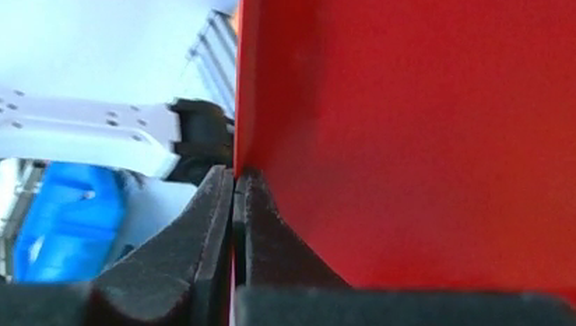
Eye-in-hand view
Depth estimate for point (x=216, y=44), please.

About 87 cm from the camera.

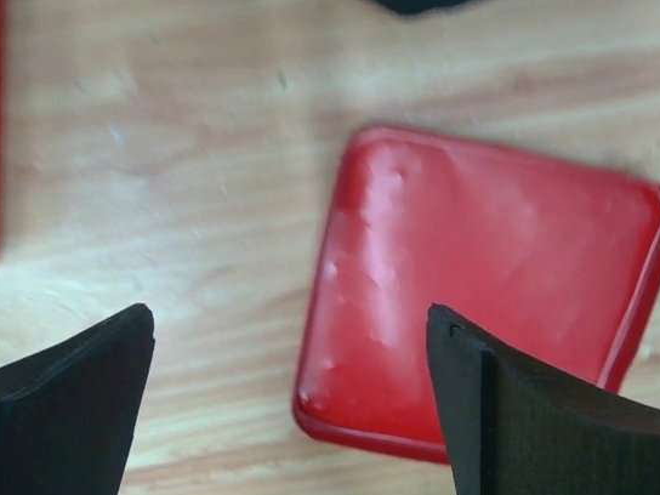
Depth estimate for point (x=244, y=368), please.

About 31 cm from the camera.

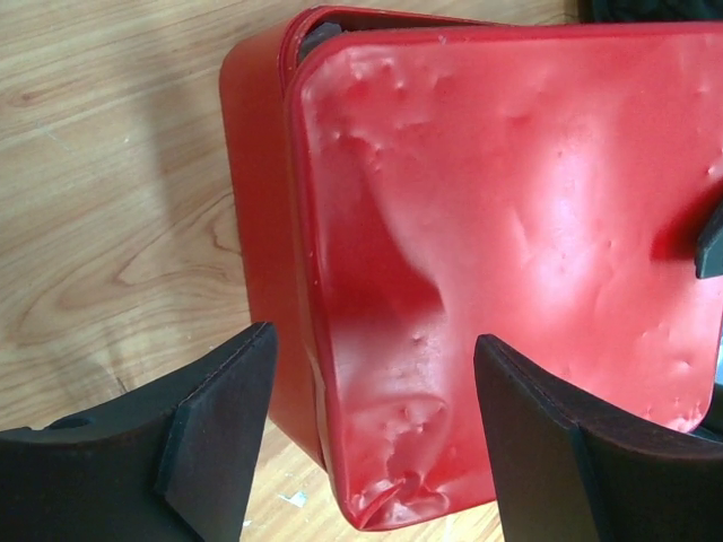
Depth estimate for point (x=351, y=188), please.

About 14 cm from the camera.

